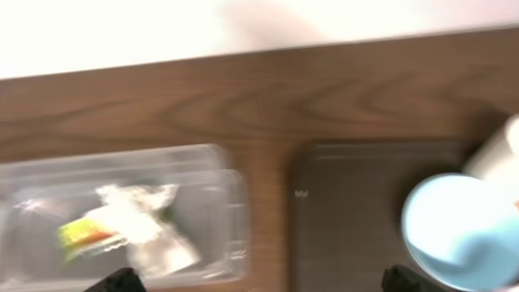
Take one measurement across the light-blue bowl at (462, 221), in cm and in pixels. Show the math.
Real span: about 12.3 cm
Edges: (465, 175), (465, 290)
Span in pixels = 290 - 175 = 115 px
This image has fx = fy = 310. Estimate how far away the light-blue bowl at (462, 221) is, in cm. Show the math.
Depth = focal length * real span / span in pixels = 310 * 12.3 / 115 = 33.2 cm
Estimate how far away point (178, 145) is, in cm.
44.7
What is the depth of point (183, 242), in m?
0.370
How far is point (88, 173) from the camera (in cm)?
44.1
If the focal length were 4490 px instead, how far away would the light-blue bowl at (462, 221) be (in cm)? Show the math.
Depth = focal length * real span / span in pixels = 4490 * 12.3 / 115 = 480.2 cm
